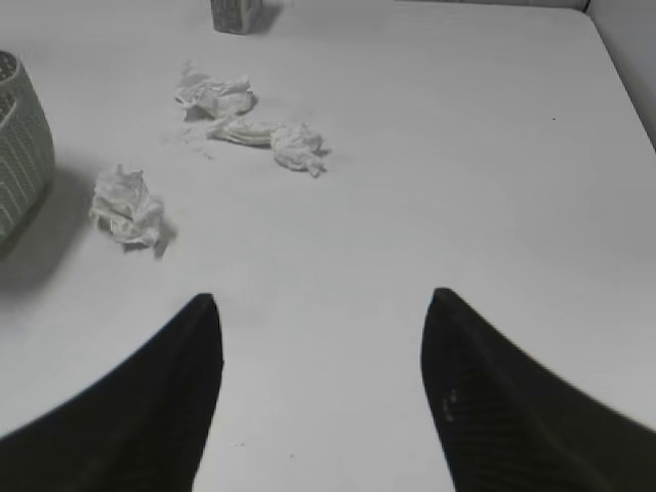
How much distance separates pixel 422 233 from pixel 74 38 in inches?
18.37

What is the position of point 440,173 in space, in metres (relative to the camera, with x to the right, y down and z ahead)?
(0.099, -0.048, 0.452)

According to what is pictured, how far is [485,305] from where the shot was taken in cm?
36.8

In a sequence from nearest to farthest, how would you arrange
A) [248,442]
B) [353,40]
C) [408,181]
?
[248,442] < [408,181] < [353,40]

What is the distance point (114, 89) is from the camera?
1.727 feet

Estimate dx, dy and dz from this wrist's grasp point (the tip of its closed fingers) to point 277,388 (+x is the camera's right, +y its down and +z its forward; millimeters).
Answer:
(-33, 79, 206)

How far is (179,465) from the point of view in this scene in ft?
0.295

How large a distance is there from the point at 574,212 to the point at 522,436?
0.399 metres

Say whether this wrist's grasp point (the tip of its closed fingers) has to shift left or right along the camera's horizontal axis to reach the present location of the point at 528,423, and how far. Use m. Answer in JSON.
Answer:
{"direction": "right", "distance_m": 0.028}

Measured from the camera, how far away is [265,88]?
530 millimetres

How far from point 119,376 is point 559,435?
0.066 metres

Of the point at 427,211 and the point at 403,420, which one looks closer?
the point at 403,420

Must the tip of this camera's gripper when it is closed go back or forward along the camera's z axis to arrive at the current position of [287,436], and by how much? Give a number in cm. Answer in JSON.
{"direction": "forward", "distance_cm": 18.8}

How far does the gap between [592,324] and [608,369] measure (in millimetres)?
33

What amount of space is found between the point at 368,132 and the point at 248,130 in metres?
0.115

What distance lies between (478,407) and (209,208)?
0.364 metres

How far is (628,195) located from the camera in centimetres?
43.7

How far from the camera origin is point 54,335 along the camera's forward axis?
1.143ft

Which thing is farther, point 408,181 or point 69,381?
point 408,181

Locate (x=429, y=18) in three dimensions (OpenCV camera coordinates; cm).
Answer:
(12.1, -25.2, 61.3)

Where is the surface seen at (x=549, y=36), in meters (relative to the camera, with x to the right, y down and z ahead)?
(0.255, -0.222, 0.589)

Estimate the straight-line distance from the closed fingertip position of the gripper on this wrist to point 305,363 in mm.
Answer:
228

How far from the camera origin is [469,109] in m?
0.508

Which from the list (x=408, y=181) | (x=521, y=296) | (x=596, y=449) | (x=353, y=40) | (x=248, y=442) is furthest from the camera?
(x=353, y=40)

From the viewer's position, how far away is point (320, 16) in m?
0.616

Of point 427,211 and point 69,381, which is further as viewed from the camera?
point 427,211

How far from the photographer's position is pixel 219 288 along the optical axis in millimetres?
375
